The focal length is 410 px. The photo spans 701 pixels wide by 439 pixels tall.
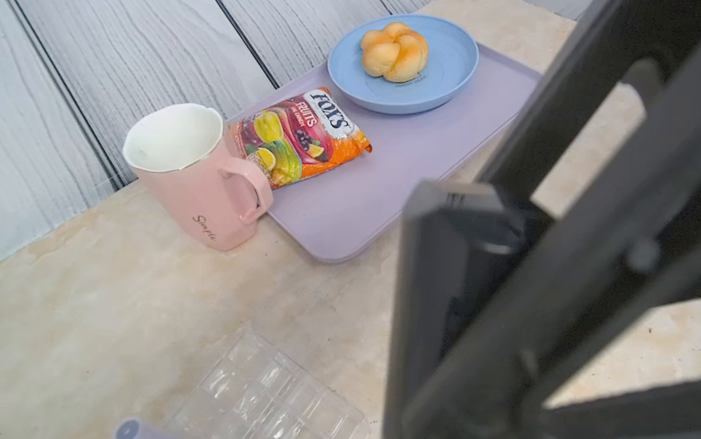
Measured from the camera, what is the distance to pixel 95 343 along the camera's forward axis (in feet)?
1.27

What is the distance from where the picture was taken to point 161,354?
1.209ft

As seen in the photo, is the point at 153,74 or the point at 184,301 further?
the point at 153,74

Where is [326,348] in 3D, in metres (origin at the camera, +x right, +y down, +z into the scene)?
(-0.018, 0.105, 0.344)

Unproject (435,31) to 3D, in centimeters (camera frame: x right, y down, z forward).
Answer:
(12.4, -23.7, 59.0)

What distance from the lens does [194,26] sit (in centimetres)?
54.1

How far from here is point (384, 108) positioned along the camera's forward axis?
499mm

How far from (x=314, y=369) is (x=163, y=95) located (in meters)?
0.37

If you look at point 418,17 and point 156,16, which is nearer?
point 156,16

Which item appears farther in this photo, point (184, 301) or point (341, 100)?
point (341, 100)

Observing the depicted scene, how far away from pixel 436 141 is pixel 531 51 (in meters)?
0.23

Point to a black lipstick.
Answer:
(450,291)

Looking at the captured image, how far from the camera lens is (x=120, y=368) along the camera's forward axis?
366 mm

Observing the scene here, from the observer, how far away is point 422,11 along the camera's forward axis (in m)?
0.68

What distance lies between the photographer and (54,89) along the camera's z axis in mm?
477

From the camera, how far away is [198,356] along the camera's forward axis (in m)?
0.36

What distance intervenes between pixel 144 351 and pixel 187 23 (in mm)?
350
